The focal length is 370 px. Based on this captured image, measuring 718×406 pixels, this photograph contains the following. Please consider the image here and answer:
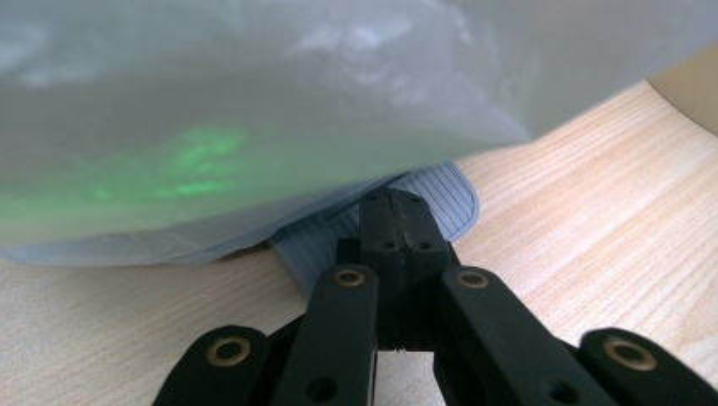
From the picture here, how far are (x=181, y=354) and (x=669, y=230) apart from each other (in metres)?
0.20

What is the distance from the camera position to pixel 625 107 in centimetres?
20.5

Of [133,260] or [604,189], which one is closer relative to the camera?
[133,260]

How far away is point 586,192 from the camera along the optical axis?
0.17m

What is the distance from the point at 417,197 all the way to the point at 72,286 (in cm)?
11.2

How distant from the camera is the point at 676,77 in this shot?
204 mm

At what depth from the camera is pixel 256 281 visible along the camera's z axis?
11.9 centimetres

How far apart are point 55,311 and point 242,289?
5.5 cm

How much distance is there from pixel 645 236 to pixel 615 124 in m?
0.07

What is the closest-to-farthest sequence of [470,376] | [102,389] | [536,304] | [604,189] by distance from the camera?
[470,376] < [102,389] < [536,304] < [604,189]

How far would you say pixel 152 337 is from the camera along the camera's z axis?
113 millimetres

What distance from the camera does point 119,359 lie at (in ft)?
0.36

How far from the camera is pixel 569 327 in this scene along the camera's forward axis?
13.1cm

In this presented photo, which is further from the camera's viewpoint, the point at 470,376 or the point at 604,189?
the point at 604,189

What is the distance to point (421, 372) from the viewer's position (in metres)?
0.12

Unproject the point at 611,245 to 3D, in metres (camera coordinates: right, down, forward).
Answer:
(0.105, 0.018, 0.152)

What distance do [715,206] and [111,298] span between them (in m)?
0.26

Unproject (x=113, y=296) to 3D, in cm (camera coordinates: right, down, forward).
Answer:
(-7.8, 3.0, 11.7)

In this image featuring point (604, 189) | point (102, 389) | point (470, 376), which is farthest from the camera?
point (604, 189)

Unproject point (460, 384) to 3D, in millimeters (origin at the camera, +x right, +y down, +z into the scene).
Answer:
(18, 33, 66)

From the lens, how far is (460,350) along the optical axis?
68 millimetres

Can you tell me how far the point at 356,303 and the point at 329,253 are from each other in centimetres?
4.4
